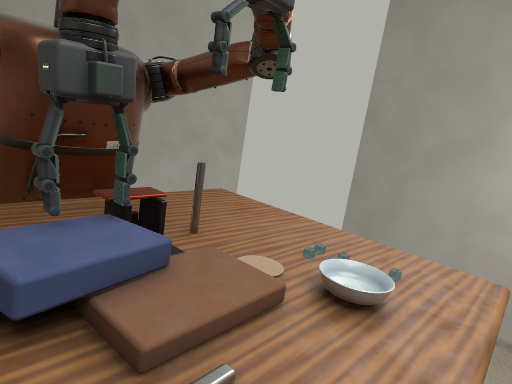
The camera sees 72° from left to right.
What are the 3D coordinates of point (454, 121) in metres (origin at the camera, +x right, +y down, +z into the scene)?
(1.186, -0.421, 2.089)

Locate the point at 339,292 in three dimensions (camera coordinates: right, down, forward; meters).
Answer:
(0.115, 0.138, 0.481)

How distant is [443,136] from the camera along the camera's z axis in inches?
83.93

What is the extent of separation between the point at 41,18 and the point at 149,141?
123.8 centimetres

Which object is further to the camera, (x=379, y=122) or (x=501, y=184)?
(x=379, y=122)

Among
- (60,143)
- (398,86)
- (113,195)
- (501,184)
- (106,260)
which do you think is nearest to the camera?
(106,260)

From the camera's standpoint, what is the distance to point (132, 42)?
116.06 inches

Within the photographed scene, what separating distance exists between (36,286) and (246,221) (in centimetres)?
54.0

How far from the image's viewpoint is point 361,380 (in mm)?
347

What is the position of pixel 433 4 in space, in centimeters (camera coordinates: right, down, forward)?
(107.8, -113.9, 212.4)

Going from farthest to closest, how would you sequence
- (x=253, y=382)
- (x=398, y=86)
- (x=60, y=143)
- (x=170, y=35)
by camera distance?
1. (x=170, y=35)
2. (x=398, y=86)
3. (x=60, y=143)
4. (x=253, y=382)

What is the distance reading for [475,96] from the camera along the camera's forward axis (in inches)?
79.28

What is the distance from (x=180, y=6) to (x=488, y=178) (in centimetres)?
285.6

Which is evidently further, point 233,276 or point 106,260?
point 233,276

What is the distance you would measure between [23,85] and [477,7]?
7.545 ft

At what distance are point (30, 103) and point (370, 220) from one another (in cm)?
218.4

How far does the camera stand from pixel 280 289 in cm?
45.5

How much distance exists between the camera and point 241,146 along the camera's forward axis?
4.291 meters

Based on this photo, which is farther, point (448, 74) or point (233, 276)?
point (448, 74)

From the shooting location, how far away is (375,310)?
492 millimetres

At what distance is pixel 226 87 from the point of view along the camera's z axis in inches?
152.30

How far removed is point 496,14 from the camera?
1.928 metres

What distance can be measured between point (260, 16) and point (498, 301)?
691 millimetres
